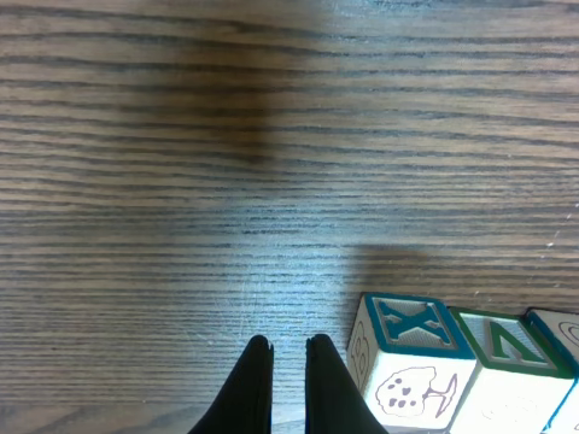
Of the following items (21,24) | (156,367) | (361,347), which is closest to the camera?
(21,24)

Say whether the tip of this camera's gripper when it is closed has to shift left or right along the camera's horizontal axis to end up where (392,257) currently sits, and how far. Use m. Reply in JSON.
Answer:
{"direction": "right", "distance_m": 0.037}

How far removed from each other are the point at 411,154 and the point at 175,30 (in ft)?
0.247

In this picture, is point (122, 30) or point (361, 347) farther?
point (361, 347)

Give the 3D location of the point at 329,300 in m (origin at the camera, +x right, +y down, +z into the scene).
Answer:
(0.014, 0.030, 0.141)

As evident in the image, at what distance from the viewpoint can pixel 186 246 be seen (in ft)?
0.429

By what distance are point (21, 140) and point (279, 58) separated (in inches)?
3.17

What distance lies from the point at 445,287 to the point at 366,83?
7.7 cm

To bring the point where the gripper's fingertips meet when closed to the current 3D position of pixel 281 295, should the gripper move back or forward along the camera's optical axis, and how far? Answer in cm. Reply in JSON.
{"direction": "forward", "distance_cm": 4.4}

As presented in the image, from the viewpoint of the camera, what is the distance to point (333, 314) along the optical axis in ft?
0.470

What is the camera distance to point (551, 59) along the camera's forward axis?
0.107 metres

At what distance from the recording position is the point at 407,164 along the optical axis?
0.119 metres

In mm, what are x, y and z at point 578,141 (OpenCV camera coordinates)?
(86, -22, 117)

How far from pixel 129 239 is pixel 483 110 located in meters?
0.116

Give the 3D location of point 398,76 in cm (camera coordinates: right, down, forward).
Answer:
(3.0, -3.9, 10.9)

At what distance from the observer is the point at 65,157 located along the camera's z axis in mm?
117

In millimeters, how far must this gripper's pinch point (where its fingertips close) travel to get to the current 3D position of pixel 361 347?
47

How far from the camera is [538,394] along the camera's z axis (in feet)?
0.393

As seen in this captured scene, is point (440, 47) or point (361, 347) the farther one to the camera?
point (361, 347)

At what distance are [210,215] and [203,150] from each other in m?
0.021

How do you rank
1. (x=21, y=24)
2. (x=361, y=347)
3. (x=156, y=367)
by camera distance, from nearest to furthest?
(x=21, y=24), (x=361, y=347), (x=156, y=367)

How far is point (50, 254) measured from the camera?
132 millimetres

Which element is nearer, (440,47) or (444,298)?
(440,47)

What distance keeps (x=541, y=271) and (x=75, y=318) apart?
0.168m

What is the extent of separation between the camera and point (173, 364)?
15.3 centimetres

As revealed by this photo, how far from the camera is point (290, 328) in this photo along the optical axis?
0.479 feet

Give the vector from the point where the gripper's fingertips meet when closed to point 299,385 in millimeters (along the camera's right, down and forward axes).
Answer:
(6, 34, 63)
